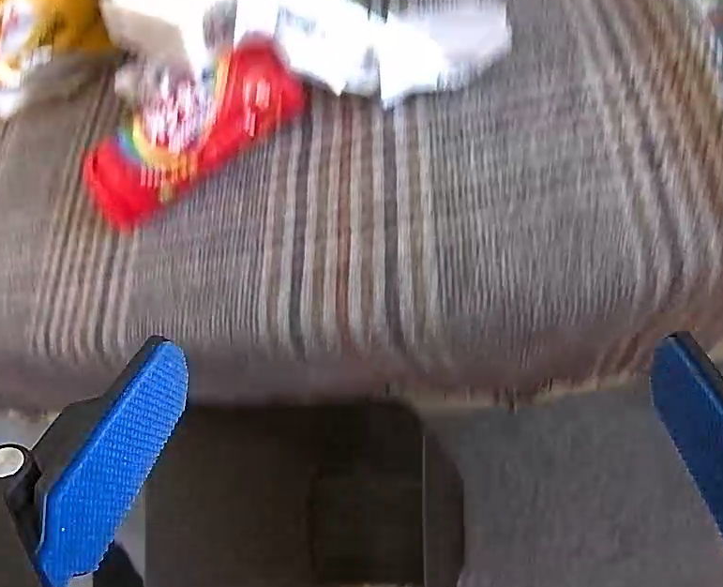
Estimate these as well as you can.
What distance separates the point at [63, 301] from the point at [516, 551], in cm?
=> roughly 43 cm
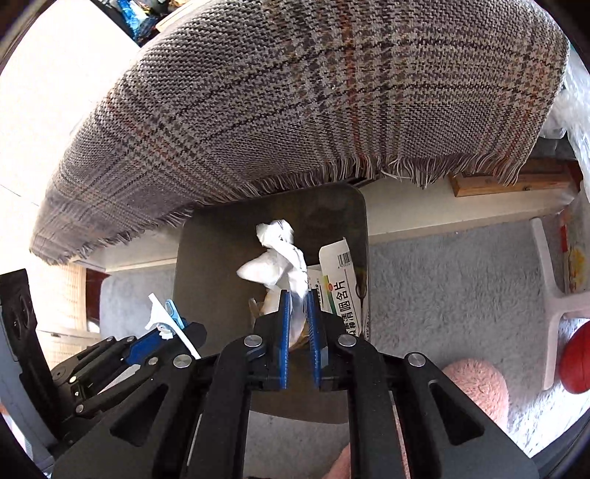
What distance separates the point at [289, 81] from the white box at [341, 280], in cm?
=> roughly 13 cm
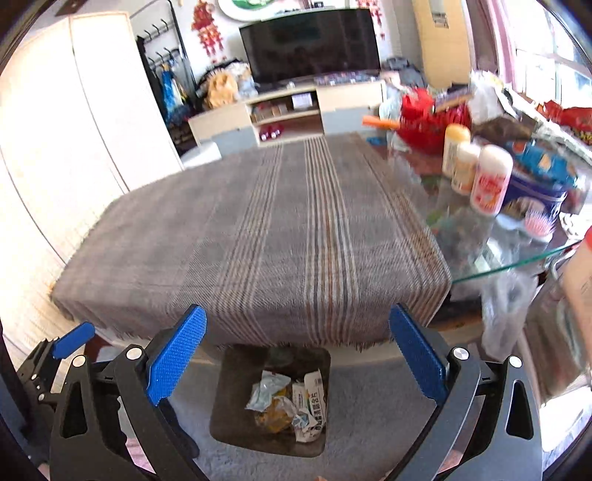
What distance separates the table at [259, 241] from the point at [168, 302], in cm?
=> roughly 16 cm
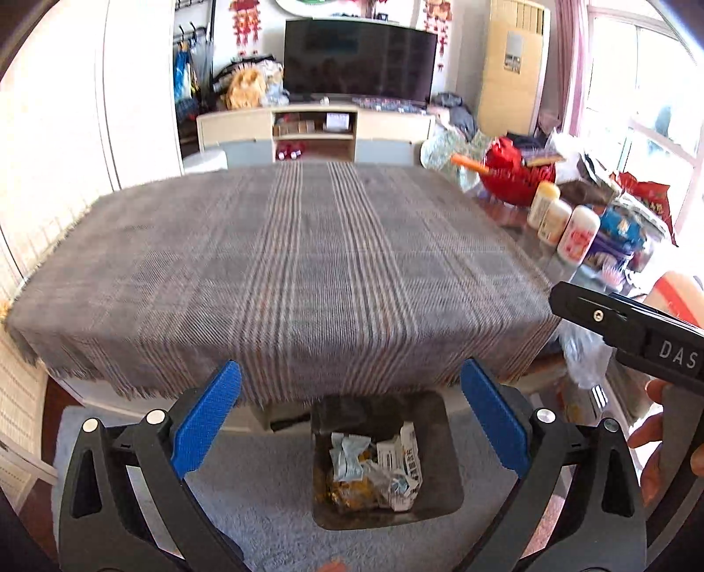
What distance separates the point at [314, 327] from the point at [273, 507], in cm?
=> roughly 43 cm
